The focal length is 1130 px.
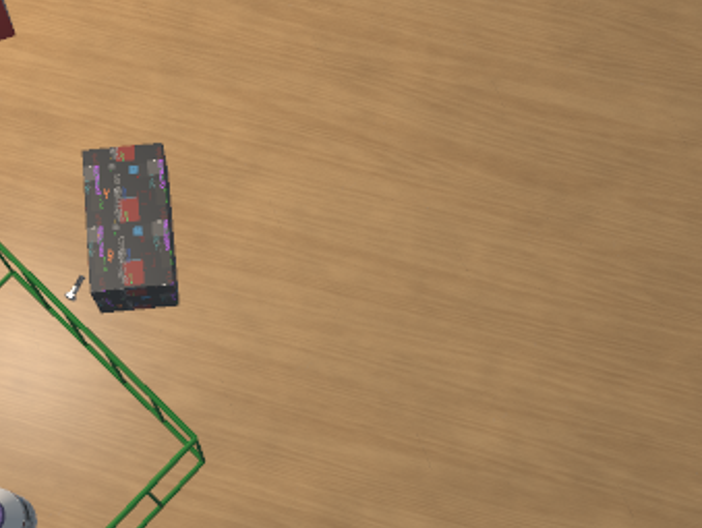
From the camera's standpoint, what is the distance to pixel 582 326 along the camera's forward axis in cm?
101.1

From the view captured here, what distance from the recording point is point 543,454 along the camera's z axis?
978 millimetres

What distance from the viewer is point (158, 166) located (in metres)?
0.942

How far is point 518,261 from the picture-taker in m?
1.022

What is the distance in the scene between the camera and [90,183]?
93.3 centimetres
